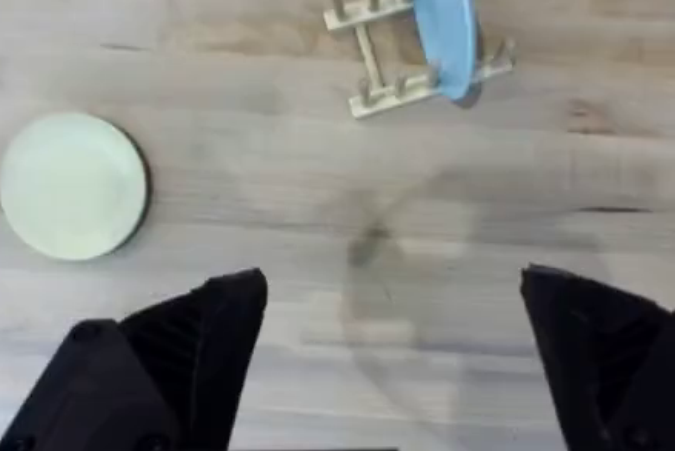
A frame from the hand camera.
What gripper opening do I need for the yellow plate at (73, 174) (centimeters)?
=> 11.7 centimeters
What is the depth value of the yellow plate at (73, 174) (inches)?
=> 17.4 inches
